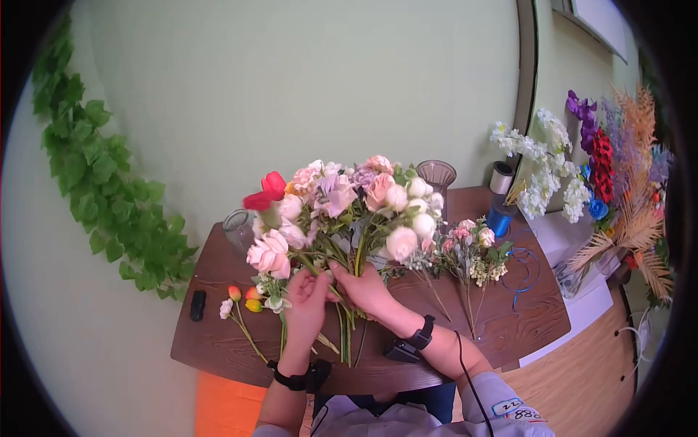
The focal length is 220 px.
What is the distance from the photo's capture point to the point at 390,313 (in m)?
0.33

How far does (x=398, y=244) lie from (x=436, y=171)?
370 mm

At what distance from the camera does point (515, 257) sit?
0.49m

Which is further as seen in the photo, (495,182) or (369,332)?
(495,182)

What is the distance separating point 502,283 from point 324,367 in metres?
0.47

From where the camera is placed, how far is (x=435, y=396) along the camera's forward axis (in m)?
0.43

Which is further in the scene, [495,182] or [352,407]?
[495,182]

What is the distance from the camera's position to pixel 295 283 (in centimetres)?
34.8

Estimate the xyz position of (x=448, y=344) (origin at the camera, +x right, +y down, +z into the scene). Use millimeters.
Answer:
(183, 221, 305)

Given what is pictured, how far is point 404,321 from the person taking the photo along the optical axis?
32.6 cm

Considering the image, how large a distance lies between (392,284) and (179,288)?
79.1cm

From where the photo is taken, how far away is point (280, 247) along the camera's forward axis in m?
0.24

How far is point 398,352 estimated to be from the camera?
1.080 ft

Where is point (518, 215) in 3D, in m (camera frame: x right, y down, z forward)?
(0.586, 0.001, 0.569)

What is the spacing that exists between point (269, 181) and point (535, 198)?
0.71 m

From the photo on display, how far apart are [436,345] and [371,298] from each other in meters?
0.14

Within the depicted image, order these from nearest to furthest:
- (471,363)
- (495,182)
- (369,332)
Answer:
1. (471,363)
2. (369,332)
3. (495,182)

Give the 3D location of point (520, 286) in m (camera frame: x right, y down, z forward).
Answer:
(0.472, 0.186, 0.426)

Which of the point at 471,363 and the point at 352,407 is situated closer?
the point at 471,363

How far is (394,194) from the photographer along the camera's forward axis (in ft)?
0.81

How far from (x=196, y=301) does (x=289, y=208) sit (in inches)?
22.48

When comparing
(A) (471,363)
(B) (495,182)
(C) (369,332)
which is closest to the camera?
(A) (471,363)

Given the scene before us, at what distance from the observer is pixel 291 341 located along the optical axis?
1.023 ft
